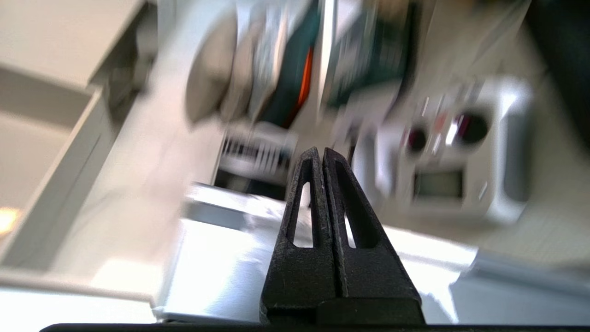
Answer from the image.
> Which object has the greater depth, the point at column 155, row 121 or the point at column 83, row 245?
The point at column 155, row 121, by depth.
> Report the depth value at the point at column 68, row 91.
The point at column 68, row 91 sits about 1.17 meters away.
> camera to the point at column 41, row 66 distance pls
The depth is 1.14 meters.
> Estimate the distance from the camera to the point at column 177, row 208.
It's 1.53 meters away.
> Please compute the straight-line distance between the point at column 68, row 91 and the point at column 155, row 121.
0.52 meters or so.
